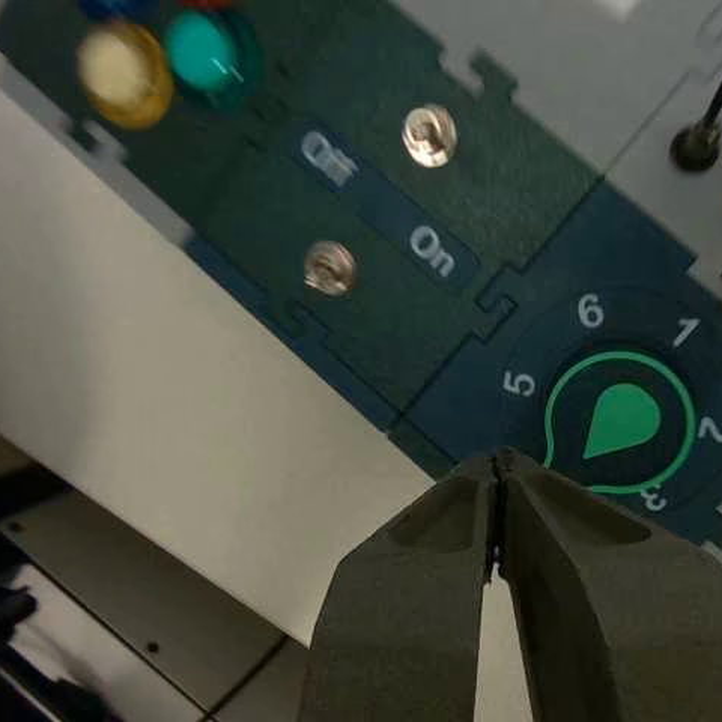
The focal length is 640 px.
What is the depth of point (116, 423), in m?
0.346
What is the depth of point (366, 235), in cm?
21.0
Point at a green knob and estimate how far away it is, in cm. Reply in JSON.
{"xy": [618, 423], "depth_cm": 18.3}
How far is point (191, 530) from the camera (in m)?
0.347
